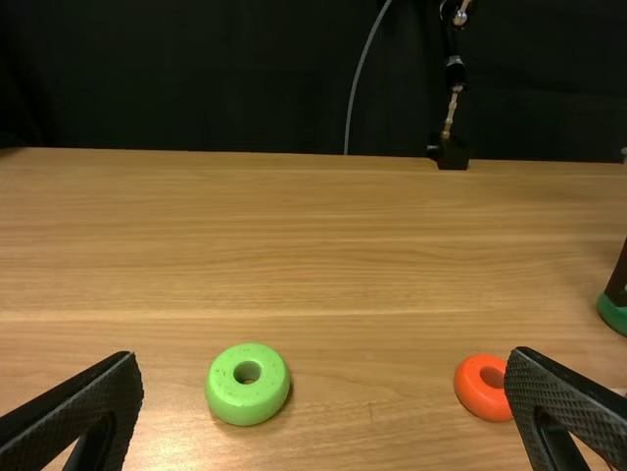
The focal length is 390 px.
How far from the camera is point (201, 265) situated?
35.5cm

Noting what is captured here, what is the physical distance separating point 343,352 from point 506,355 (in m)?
0.124

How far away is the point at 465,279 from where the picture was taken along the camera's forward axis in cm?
36.3

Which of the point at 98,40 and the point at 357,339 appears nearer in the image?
the point at 357,339

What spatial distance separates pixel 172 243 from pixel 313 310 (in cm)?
16.4

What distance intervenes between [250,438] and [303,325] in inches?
3.79

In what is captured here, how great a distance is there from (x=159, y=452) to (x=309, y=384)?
9.6 cm

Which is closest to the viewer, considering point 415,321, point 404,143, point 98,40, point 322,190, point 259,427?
point 259,427

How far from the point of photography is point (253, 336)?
0.943 ft

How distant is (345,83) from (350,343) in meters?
0.496

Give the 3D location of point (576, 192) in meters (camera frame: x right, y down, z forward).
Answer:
(0.378, -0.059, 0.552)

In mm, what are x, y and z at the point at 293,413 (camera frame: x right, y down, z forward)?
(-14, 111, 236)

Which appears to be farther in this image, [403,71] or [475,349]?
[403,71]

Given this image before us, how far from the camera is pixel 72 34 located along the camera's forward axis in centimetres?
57.8

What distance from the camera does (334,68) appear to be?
0.636 meters

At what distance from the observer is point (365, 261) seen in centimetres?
37.6

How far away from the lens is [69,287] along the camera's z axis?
318 mm

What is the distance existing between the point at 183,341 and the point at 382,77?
54.5cm

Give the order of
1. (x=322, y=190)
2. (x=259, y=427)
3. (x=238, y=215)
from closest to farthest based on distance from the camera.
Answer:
(x=259, y=427), (x=238, y=215), (x=322, y=190)

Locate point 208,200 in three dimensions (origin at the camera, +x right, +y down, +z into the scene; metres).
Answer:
(-0.130, -0.039, 0.457)

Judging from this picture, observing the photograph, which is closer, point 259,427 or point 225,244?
point 259,427

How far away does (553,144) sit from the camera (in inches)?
28.95

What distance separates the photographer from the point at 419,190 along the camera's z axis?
1.705 ft
